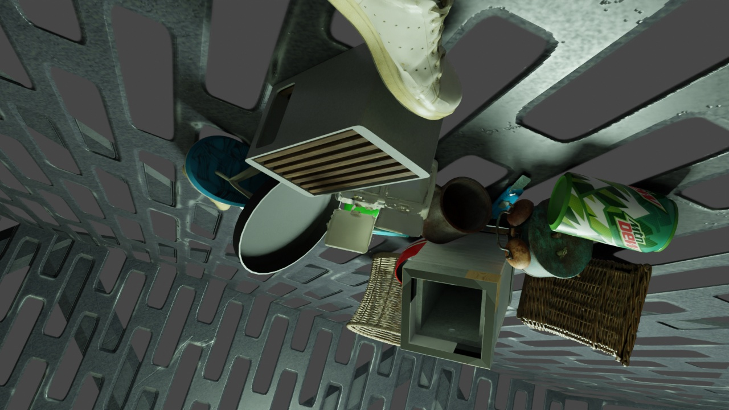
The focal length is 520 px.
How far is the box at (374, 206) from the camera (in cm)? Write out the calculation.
Endpoints: (325, 233), (432, 196)
Actual span ≈ 16.4 cm
Span in pixels = sqrt((432 - 325)^2 + (233 - 196)^2) = 113 px
Distance = focal length * actual span / span in pixels = 520 * 16.4 / 113 = 75.5 cm
